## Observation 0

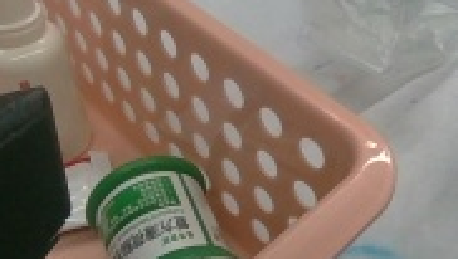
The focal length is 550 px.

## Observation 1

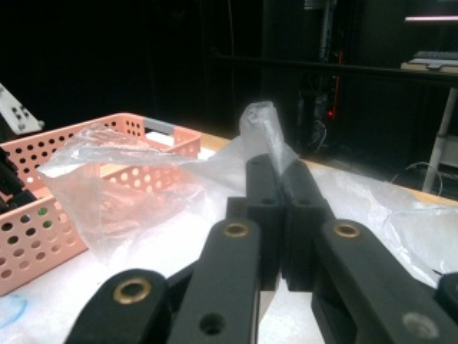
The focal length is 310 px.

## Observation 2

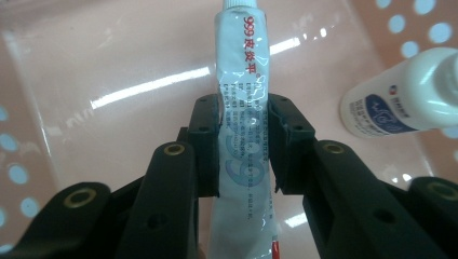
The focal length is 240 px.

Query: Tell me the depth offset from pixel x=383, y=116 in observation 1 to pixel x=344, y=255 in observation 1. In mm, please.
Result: -1646 mm
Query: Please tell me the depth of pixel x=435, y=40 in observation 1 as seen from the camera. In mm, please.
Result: 1534 mm
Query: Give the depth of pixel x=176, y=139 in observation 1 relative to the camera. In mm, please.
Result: 478 mm
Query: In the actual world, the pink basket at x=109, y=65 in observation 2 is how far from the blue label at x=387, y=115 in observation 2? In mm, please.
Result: 142 mm
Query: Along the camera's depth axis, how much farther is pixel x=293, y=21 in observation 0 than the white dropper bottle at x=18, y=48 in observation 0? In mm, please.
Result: 106 mm
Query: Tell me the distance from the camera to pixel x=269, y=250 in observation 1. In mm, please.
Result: 83 mm
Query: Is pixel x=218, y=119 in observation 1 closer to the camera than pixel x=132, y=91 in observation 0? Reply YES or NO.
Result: NO
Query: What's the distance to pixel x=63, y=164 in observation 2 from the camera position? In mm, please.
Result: 123 mm
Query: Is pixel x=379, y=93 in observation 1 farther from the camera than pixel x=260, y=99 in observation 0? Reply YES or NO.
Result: YES
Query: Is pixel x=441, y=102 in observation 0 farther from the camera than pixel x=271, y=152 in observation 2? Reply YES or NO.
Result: YES
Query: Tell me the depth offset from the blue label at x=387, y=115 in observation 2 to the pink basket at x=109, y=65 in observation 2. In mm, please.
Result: 32 mm
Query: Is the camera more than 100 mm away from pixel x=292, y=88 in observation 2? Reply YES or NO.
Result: YES
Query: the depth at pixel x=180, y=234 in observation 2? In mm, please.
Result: 48 mm
